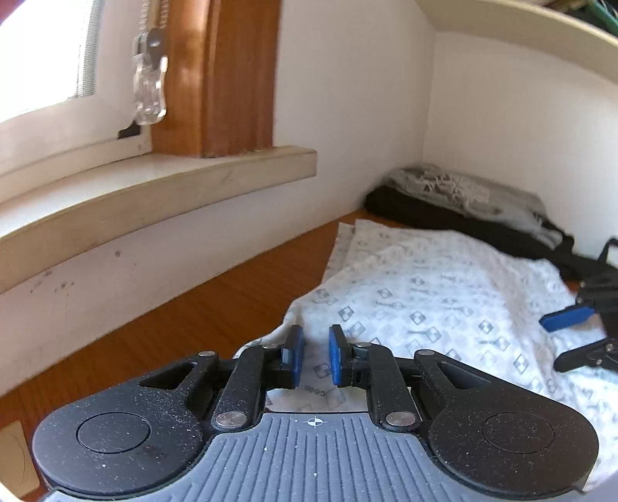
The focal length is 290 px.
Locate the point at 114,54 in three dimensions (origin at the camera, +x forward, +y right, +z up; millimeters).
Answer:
(170, -191, 198)

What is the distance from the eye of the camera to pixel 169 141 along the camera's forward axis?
225 millimetres

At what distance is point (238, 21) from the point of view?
0.164 metres

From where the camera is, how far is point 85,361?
0.155 m

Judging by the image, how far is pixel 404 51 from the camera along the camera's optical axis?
0.419 m

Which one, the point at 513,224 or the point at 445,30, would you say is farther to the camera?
the point at 445,30

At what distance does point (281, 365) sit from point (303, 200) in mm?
270

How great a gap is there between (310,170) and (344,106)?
13.8cm

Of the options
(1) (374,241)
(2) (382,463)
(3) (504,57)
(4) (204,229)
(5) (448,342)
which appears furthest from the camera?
(3) (504,57)

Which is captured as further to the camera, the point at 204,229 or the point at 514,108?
the point at 514,108

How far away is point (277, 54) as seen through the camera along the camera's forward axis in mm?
218

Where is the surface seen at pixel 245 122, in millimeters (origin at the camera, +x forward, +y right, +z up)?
(217, -57, 115)

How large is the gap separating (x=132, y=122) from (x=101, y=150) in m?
0.042

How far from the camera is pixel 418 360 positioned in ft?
0.282

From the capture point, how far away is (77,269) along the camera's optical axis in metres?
0.152

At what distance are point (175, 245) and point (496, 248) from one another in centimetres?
40.0

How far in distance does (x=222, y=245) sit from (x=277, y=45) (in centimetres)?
19.4

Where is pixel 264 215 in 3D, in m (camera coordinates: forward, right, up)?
(0.297, -0.052, 0.048)

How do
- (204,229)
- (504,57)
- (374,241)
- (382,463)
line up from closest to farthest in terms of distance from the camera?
(382,463) → (204,229) → (374,241) → (504,57)

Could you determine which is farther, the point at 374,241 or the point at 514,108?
the point at 514,108

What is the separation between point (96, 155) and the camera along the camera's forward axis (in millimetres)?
204

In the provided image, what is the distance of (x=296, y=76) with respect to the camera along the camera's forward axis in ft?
0.825

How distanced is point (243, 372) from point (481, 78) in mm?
789
